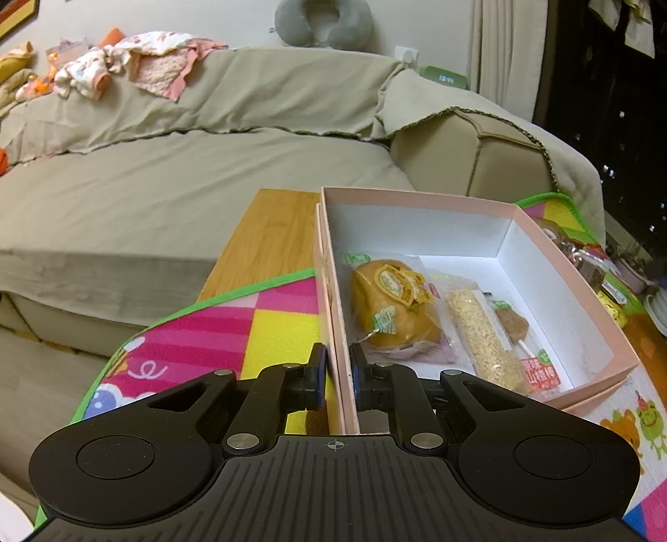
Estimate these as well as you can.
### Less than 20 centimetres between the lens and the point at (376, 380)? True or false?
true

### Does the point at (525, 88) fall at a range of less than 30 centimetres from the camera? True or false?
false

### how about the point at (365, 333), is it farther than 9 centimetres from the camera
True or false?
true

